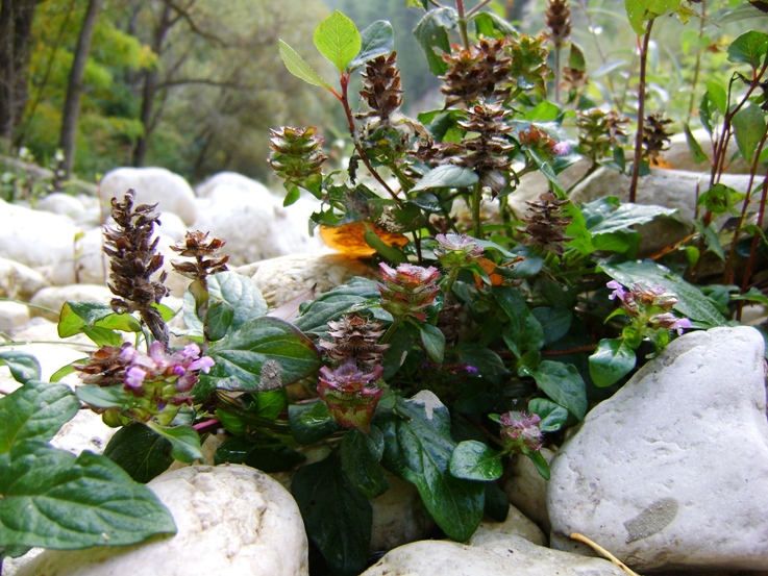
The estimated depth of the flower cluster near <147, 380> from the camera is 251 mm.
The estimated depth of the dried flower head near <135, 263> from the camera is 273 mm.
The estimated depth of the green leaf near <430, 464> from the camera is 297 mm.
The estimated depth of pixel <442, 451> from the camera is 301 mm.
